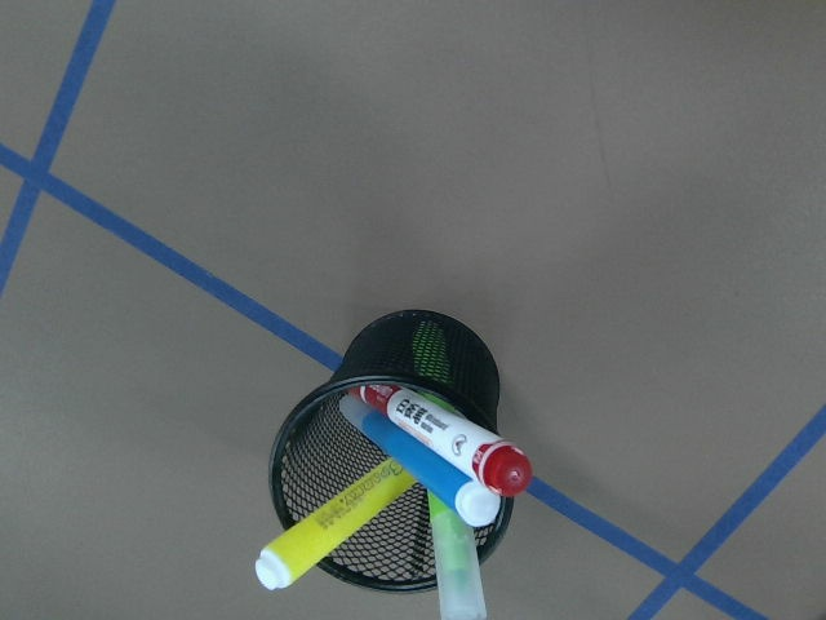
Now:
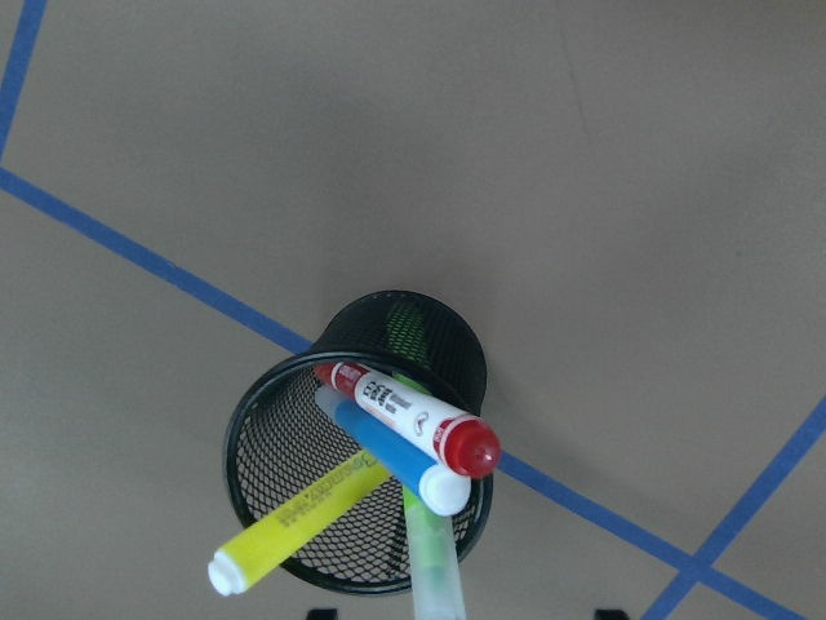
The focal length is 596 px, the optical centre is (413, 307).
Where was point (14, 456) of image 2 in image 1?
[44, 446]
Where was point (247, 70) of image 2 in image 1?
[293, 99]
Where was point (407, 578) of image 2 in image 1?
[430, 578]
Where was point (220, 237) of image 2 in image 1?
[257, 251]
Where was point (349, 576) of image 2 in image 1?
[376, 574]
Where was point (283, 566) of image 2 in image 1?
[318, 564]
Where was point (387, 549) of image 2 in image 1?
[410, 551]
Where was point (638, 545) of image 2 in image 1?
[629, 552]
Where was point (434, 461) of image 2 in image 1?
[469, 479]
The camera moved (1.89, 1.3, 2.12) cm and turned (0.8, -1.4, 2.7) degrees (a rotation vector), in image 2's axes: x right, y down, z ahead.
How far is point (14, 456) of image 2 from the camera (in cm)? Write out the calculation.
Same point in image 1: (44, 446)
Lens distortion: small
Without the rotation = (44, 446) rotated by (-0.8, 1.4, -2.7) degrees = (70, 469)
Shift in x = 70 − 14 = 56 px
Pixels from centre = 70 − 413 = -343 px
Depth = (focal length × move right − pixels from centre × move ahead) ÷ shift = (596 × 1.89 − (-343) × 2.12) ÷ 56 = (1126.44 − (-727.16)) ÷ 56 = 1853.6 ÷ 56 = 33.1 cm
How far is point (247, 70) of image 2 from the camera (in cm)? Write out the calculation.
Same point in image 1: (293, 99)
Lens distortion: small
Without the rotation = (293, 99) rotated by (-0.8, 1.4, -2.7) degrees = (299, 115)
Shift in x = 299 − 247 = 52 px
Pixels from centre = 299 − 413 = -114 px
Depth = (focal length × move right − pixels from centre × move ahead) ÷ shift = (596 × 1.89 − (-114) × 2.12) ÷ 52 = (1126.44 − (-241.68)) ÷ 52 = 1368.12 ÷ 52 = 26.3 cm
